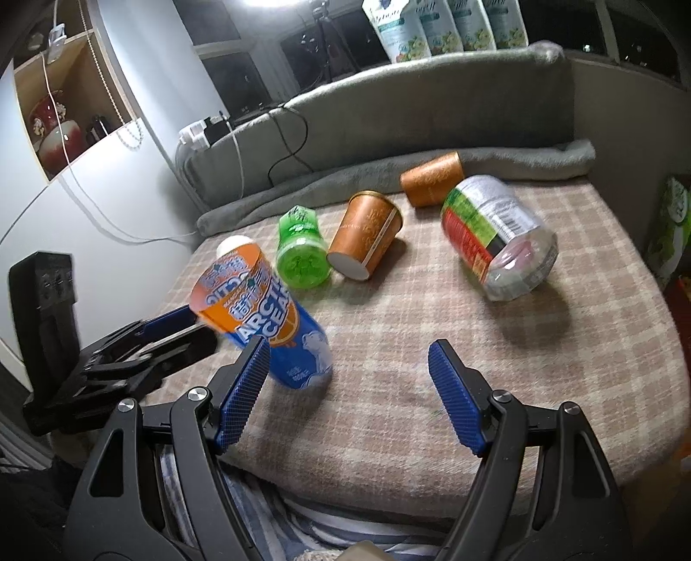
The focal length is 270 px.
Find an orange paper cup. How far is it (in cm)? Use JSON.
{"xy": [372, 221], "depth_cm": 27.8}
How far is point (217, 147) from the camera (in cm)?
47.7
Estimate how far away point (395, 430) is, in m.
0.17
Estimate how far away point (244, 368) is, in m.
0.09
